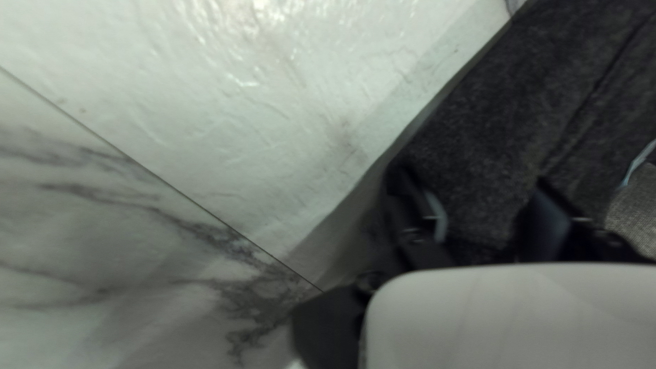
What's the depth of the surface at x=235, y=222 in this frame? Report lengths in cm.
12.7 centimetres

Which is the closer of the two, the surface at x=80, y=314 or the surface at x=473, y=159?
the surface at x=80, y=314

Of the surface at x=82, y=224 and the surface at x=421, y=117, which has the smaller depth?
the surface at x=82, y=224

